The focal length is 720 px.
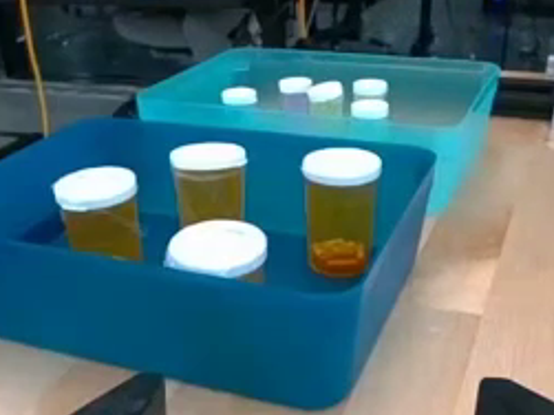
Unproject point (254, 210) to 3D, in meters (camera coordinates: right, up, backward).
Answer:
(-0.015, -0.003, -0.491)

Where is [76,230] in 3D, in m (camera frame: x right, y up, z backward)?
(-0.111, -0.013, -0.395)

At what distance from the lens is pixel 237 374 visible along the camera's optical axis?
1.060 feet

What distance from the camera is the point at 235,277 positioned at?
1.031ft

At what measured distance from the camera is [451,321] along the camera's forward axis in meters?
0.388

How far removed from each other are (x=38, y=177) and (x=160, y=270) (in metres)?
0.203

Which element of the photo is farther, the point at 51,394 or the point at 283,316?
the point at 51,394

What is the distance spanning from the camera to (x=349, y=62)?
2.206 feet

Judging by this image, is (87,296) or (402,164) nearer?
(87,296)

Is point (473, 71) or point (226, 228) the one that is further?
point (473, 71)

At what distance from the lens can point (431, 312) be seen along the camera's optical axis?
396mm

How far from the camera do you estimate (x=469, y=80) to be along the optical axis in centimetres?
63.5

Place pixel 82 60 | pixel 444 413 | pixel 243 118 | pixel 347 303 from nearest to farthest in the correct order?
pixel 347 303
pixel 444 413
pixel 243 118
pixel 82 60

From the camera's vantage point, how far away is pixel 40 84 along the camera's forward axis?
10.418 ft

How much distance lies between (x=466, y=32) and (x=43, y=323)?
242.0 centimetres

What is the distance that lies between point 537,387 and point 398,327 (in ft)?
0.257

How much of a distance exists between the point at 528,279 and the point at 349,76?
308mm

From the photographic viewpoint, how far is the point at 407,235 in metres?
0.381

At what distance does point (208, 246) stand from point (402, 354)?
11.7 centimetres

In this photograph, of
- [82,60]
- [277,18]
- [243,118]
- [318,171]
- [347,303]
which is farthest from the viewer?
[82,60]

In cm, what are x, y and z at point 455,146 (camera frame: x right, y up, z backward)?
(12.0, 3.9, -49.0)

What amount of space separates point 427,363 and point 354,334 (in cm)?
7.1

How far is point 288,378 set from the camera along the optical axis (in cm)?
31.4
